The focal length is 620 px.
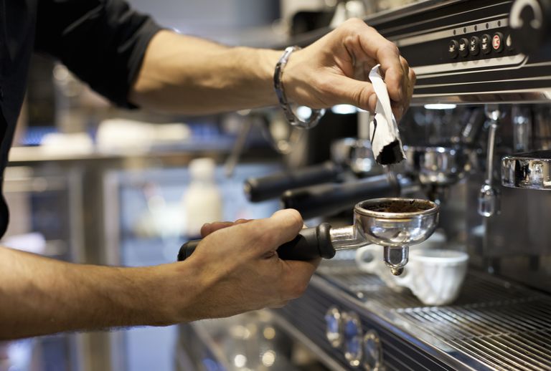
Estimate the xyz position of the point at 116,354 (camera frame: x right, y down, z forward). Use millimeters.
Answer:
(-545, 579, 2113)

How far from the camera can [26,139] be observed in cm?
250

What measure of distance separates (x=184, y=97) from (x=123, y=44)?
0.16 metres

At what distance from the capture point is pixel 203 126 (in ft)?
8.95

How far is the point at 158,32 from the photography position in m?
1.16

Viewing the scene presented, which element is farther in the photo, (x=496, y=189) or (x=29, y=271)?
(x=496, y=189)

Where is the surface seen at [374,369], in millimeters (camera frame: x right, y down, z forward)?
(128, 239, 802)

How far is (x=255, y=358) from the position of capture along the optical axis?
1041 millimetres

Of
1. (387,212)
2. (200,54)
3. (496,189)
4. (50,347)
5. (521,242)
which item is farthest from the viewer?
(50,347)

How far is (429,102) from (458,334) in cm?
28

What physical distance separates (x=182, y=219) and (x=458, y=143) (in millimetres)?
1581

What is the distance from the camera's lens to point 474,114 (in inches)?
33.2

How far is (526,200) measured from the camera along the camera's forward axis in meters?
0.89

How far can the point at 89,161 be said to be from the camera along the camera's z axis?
2.17 metres

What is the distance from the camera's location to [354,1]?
1.28m

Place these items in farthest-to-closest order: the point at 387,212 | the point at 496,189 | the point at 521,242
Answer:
the point at 521,242 > the point at 496,189 > the point at 387,212

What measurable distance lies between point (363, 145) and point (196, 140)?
65.4 inches

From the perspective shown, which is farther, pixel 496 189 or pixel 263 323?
pixel 263 323

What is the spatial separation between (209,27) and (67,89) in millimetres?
734

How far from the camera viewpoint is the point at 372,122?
63 cm

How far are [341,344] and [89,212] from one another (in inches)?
58.3

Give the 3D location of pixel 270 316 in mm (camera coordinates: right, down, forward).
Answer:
(-11, 258, 1216)

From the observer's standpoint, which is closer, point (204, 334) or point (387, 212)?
point (387, 212)
